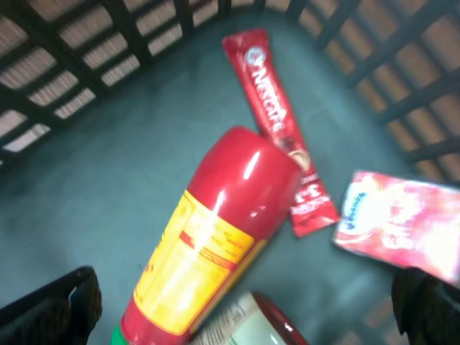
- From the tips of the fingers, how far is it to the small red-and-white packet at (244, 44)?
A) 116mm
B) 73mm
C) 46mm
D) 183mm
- D) 183mm
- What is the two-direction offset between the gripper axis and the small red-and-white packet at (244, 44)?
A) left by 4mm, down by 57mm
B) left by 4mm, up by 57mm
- B) left by 4mm, up by 57mm
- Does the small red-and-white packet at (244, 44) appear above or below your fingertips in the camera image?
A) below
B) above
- B) above
